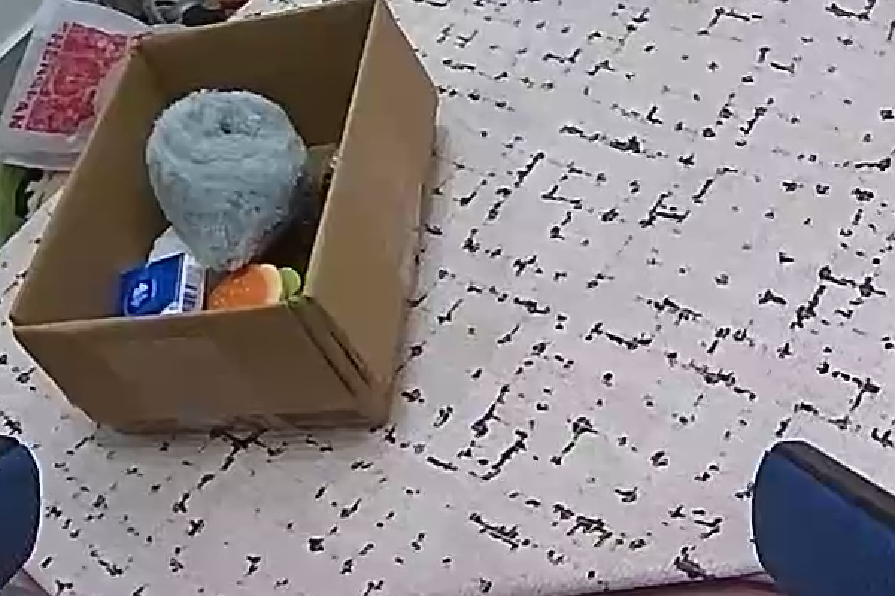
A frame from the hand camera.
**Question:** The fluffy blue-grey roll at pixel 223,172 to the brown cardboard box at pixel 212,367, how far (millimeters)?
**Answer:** 100 mm.

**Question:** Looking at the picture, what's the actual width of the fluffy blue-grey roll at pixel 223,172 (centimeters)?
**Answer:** 7.6 cm.

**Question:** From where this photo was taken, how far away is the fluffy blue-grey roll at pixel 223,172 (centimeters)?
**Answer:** 51.2 cm.

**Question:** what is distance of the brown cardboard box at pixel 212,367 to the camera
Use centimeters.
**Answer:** 45.4 cm.

